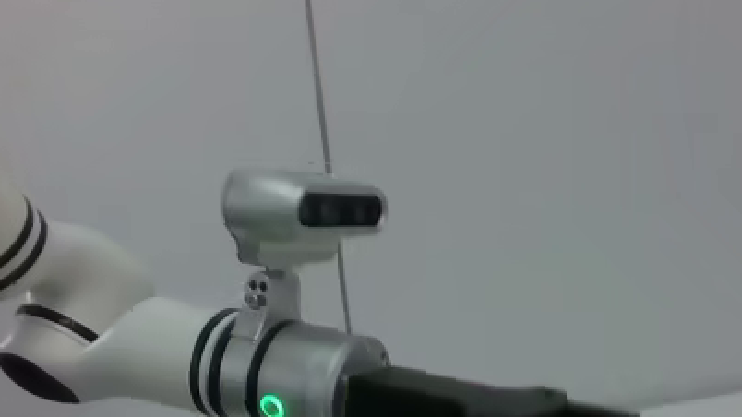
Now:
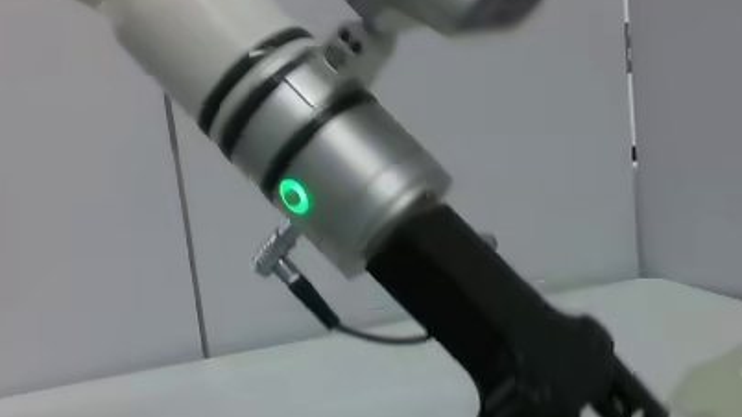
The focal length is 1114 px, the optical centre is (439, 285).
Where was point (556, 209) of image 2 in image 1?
[721, 308]
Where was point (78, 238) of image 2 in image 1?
hidden
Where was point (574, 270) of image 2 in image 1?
out of view
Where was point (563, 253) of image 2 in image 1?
[730, 354]
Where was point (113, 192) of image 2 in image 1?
hidden
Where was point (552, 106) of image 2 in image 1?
[716, 202]
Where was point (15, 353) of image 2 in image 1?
out of view
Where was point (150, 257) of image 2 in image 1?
hidden
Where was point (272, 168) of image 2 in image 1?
moved
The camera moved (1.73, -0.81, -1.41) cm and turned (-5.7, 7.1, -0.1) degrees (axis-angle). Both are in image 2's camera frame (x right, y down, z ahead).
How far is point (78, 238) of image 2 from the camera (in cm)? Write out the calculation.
In image 1: hidden, so can't triangulate
Depth: about 86.0 cm
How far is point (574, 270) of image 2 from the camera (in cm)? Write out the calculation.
In image 1: out of view, so can't triangulate
Depth: about 103.1 cm
